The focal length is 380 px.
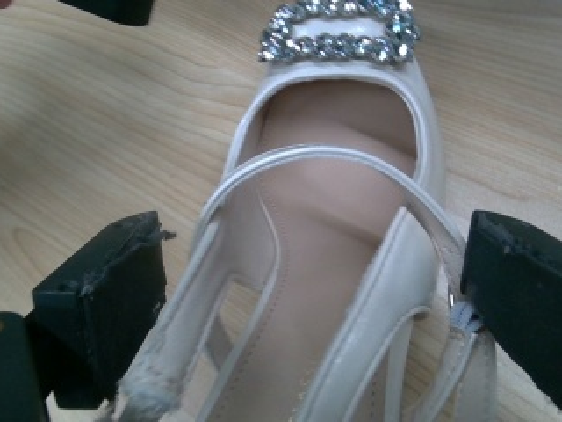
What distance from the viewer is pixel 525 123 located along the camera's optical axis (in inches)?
6.00

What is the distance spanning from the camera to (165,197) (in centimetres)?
18.5

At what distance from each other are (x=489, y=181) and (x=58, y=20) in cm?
27.3

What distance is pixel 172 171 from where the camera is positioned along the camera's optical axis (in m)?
0.189

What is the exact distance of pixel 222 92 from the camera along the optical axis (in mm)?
196

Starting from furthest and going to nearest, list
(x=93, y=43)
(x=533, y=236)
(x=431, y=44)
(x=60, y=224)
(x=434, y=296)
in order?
(x=93, y=43) > (x=60, y=224) > (x=431, y=44) > (x=434, y=296) > (x=533, y=236)

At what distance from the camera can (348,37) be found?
129 mm

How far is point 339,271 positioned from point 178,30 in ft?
0.543

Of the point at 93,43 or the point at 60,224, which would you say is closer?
the point at 60,224

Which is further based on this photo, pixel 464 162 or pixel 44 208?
pixel 44 208

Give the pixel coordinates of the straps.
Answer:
[322, 152]

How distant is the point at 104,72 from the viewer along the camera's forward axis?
0.223m

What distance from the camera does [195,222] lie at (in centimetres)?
17.7

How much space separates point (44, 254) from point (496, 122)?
8.67 inches

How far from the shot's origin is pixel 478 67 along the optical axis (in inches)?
6.49

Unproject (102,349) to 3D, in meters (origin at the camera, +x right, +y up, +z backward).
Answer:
(-0.031, -0.024, -0.065)

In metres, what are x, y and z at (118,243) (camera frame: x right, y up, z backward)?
(-0.032, -0.006, -0.076)

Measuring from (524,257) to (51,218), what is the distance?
21.0 cm
